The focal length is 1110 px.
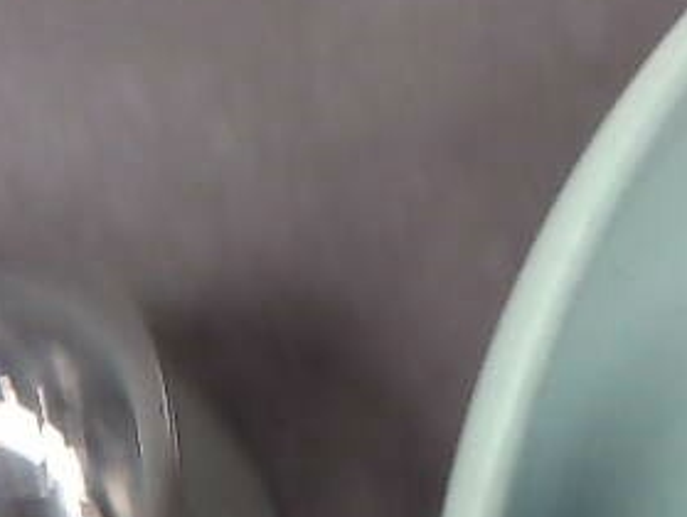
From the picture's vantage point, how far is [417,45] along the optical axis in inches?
26.24

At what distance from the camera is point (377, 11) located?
2.278 feet

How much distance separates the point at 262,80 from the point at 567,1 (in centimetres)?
18.6

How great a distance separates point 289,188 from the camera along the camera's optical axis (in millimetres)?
619

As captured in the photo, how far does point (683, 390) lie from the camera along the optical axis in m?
0.14

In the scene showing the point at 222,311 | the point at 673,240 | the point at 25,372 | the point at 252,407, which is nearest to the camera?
the point at 673,240

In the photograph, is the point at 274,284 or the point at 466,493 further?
the point at 274,284

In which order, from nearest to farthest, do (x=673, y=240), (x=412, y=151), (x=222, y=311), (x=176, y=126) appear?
(x=673, y=240) → (x=222, y=311) → (x=412, y=151) → (x=176, y=126)

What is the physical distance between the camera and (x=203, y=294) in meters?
0.59

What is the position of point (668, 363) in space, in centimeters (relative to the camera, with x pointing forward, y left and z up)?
(13.6, -4.1, -1.3)

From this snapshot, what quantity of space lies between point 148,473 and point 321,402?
0.17 m

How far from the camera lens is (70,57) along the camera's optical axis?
2.403 feet

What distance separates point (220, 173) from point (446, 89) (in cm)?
13.6

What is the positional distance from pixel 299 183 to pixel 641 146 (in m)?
0.53

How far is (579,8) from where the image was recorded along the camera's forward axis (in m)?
0.65

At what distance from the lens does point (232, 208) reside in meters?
0.62

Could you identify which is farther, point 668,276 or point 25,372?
point 25,372

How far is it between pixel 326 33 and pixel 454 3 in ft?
0.26

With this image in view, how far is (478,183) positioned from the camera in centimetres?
58.9

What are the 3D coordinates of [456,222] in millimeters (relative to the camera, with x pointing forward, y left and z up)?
(576, -59, 19)

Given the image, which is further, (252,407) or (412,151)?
(412,151)

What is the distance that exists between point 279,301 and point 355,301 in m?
0.04

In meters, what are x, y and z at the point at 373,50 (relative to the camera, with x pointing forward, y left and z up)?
(0.673, -0.018, 0.122)
